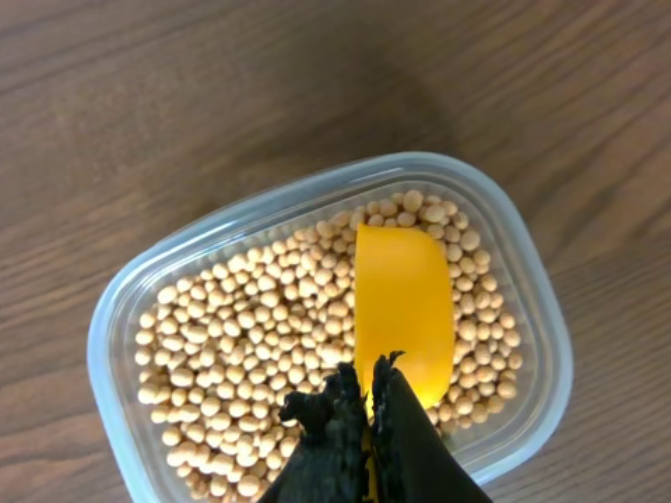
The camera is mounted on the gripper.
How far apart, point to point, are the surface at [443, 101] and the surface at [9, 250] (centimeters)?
~23.9 centimeters
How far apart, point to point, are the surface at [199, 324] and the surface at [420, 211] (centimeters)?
~9.7 centimeters
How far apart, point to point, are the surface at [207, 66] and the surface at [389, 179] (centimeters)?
~13.4 centimeters
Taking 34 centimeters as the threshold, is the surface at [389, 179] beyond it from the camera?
no
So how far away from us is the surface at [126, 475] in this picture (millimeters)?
Roughly 157 millimeters from the viewpoint.
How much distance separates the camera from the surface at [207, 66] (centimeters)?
Approximately 23.9 centimeters.
